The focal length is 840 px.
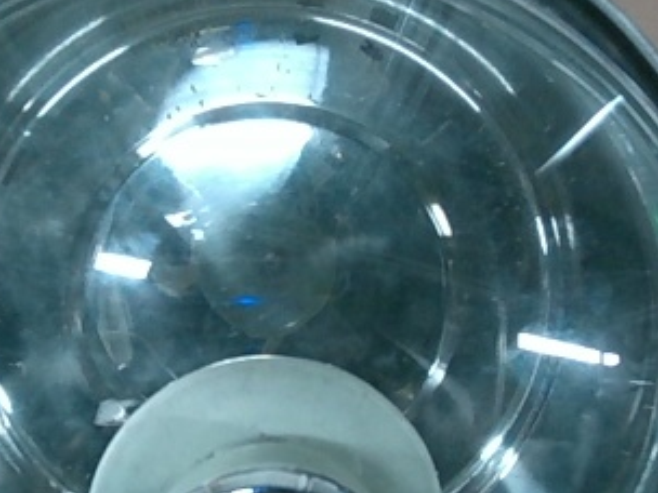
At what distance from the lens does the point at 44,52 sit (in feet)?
0.596

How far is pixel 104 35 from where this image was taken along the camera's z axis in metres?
0.182

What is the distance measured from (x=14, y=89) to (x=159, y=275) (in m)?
0.054

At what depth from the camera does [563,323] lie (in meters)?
0.208

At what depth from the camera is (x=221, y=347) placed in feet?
0.684

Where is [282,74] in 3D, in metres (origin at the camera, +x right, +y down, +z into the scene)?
(-0.011, -0.040, 0.194)

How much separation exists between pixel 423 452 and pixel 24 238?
107mm

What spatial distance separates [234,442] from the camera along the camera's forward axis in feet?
0.508

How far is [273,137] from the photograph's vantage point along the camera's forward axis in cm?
19.9

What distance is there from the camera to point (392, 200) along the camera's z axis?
0.672 feet

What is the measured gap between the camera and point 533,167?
198 millimetres

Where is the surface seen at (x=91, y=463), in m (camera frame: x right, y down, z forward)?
(-0.061, 0.056, 0.215)

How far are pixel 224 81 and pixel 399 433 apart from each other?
0.089m

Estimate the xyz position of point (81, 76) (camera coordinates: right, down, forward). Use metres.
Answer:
(-0.056, -0.038, 0.187)

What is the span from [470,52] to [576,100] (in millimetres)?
25

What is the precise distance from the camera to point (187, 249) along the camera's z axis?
20.3 cm

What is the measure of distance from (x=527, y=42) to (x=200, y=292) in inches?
3.77

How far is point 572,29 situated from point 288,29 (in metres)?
0.062
